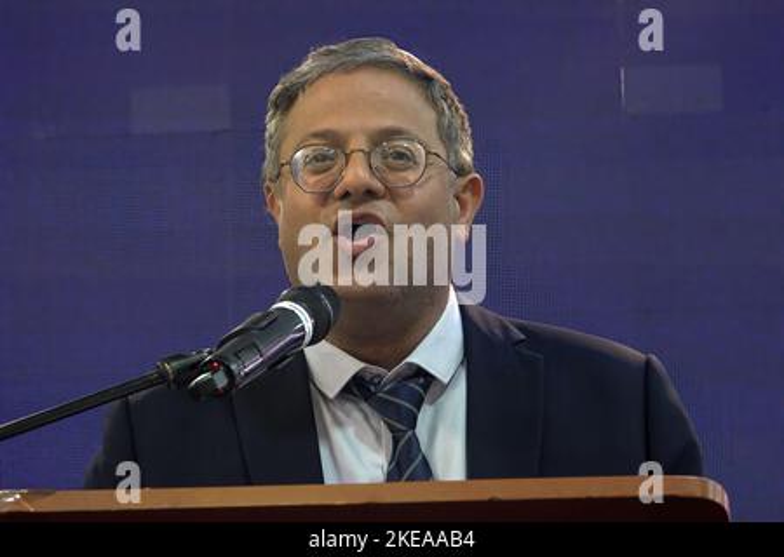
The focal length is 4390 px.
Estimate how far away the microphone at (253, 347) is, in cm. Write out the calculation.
Edges: (190, 391), (336, 294)
Physical size across the view ≈ 10.1 cm
Size in the image = √((336 - 190)² + (391 - 294)²) = 175 px
Distance = focal length · physical size / size in the image = 4390 · 10.1 / 175 = 253.4 cm
